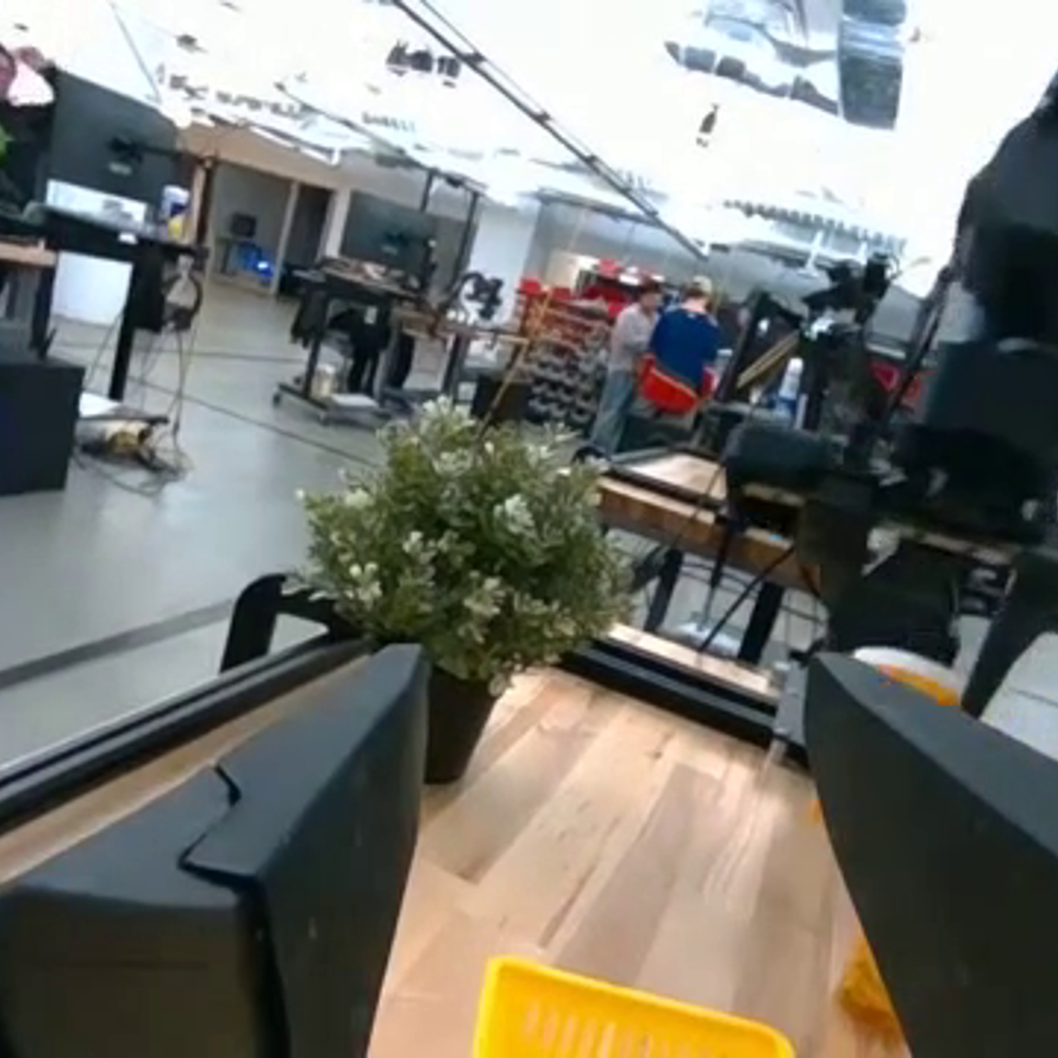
the plant near [468, 568] width (real): 14 centimeters
Euclidean distance the plant near [468, 568] to the basket near [553, 1015]: 23 centimeters
